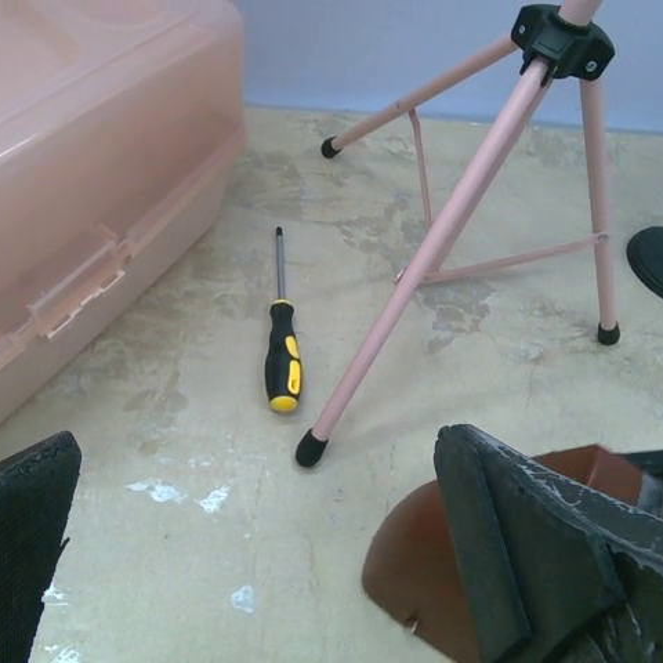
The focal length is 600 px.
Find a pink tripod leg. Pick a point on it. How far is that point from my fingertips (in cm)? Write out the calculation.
Where the fingertips would meet: pixel (266, 437), depth ≈ 14.8 cm
Pink tripod leg: pixel (531, 90), depth ≈ 34.7 cm
Ahead = object depth - fingertip depth = 34.7 - 14.8 = 19.9 cm
Right of the fingertips ≈ 14.5 cm
Down from the fingertips ≈ -17.0 cm
Straight-line distance = sqrt(ahead^2 + right^2 + down^2) = sqrt(19.9^2 + 14.5^2 + (-17.0)^2) = 29.9 cm
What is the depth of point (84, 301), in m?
0.372
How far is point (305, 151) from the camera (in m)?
0.656
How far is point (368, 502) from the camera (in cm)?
44.8
